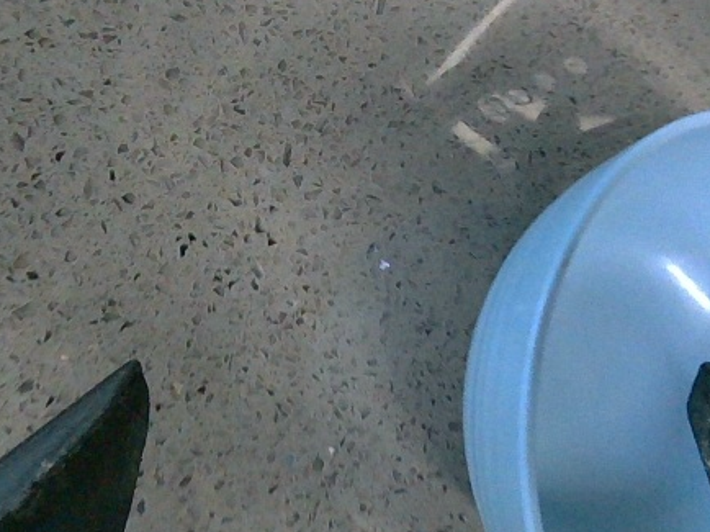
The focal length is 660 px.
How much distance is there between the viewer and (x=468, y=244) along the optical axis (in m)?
0.175

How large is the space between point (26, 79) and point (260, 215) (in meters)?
0.058

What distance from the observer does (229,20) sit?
0.514ft

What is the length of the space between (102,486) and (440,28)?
14.7cm

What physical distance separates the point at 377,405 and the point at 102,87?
97mm

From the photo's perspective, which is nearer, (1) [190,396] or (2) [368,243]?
(1) [190,396]

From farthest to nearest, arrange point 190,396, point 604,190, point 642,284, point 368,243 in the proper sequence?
point 642,284 → point 368,243 → point 190,396 → point 604,190

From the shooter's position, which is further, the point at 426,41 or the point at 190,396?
the point at 426,41

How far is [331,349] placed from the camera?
15.6cm

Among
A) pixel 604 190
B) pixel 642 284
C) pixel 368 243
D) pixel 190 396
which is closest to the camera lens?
pixel 604 190

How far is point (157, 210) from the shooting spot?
0.474 feet

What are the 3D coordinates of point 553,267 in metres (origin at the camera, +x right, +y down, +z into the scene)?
(0.034, 0.000, 0.111)

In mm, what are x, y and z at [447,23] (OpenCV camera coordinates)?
(26, -68, 182)

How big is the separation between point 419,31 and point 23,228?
0.112 meters

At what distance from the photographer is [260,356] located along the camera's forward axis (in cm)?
15.0

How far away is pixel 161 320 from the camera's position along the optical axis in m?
0.142

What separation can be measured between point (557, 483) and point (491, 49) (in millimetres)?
120

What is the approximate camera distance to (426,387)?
165 mm

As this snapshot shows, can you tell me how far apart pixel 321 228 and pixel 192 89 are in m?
0.045

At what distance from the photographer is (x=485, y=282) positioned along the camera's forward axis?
0.576ft

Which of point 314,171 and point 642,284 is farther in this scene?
point 642,284

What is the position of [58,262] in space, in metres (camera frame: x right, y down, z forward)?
(-0.062, -0.001, 0.135)

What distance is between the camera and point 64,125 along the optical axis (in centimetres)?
13.9
